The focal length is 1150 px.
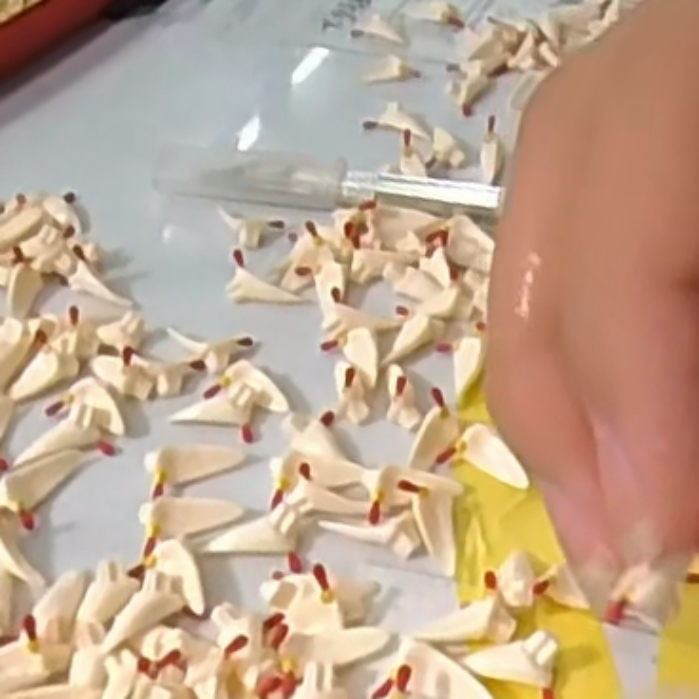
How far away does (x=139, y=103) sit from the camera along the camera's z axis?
32.5 cm

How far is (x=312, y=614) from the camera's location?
17.0cm

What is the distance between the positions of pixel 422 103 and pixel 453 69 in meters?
0.017

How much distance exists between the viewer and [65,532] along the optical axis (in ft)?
0.640

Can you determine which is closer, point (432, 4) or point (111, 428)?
point (111, 428)

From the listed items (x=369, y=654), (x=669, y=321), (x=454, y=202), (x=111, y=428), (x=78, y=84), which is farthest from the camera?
(x=78, y=84)

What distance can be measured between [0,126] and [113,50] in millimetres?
43

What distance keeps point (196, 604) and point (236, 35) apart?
210 millimetres

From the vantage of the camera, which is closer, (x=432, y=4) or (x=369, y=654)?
(x=369, y=654)

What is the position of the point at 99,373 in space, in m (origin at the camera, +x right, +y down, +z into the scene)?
(-0.047, 0.004, 0.224)

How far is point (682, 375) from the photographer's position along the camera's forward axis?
9.8 centimetres

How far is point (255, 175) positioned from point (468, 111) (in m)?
0.064

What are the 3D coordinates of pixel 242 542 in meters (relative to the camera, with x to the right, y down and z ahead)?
(-0.017, 0.031, 0.186)

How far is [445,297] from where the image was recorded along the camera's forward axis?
0.750 feet

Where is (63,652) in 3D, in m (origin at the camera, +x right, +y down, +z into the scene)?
(-0.041, 0.044, 0.173)

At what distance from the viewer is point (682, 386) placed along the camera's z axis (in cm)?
9.8

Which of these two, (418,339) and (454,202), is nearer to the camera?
(418,339)

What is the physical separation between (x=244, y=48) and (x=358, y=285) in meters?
0.125

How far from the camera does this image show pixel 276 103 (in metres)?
0.318

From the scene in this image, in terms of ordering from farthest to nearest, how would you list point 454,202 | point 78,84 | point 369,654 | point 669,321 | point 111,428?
1. point 78,84
2. point 454,202
3. point 111,428
4. point 369,654
5. point 669,321

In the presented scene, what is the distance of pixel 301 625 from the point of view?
169 mm

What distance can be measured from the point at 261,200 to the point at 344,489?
90 millimetres

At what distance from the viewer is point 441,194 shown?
0.834 ft
